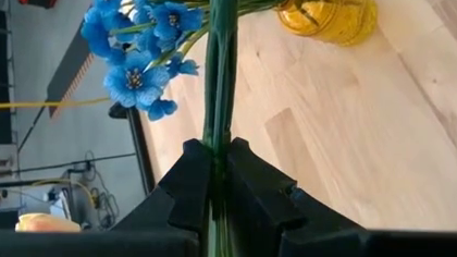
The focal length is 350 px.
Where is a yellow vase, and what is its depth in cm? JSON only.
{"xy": [328, 11], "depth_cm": 32.4}
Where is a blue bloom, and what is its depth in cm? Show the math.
Position in the image: (134, 84)
Opposite edges: (114, 66), (159, 97)
Size in the image = √((159 − 114)² + (97 − 66)²) = 55 px
Physical size ≈ 3.1 cm
Depth = focal length × physical size ÷ size in the image = 350 × 3.1 ÷ 55 = 19.7 cm
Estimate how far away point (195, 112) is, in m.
0.613
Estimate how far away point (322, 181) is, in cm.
41.2
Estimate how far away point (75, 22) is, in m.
3.595
